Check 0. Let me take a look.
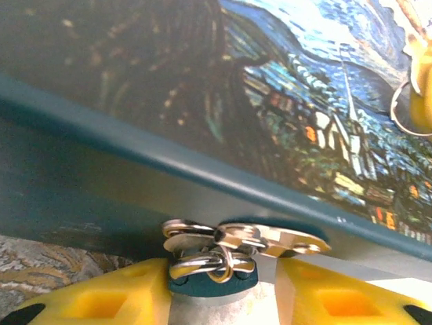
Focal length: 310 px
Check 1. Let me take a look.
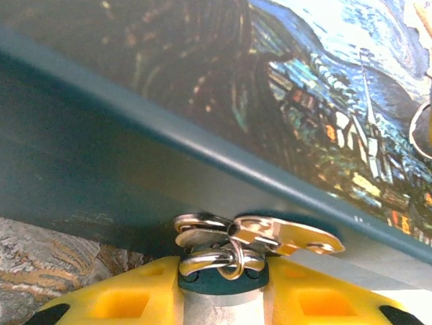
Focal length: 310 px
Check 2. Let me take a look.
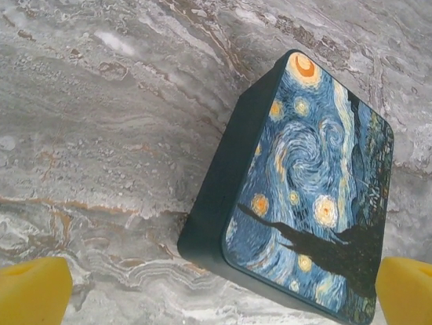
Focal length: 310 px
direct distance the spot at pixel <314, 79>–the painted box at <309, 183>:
9 cm.
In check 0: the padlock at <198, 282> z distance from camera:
8 cm.
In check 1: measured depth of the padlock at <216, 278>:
8 cm.
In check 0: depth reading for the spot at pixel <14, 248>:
8 cm.
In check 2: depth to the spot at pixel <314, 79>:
24 cm.
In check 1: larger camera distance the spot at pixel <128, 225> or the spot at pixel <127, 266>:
The spot at pixel <127, 266>.
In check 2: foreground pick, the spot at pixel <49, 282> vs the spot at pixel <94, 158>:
The spot at pixel <49, 282>.
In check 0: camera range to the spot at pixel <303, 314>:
6 cm.
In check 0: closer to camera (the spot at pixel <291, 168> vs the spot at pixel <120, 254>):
The spot at pixel <291, 168>.
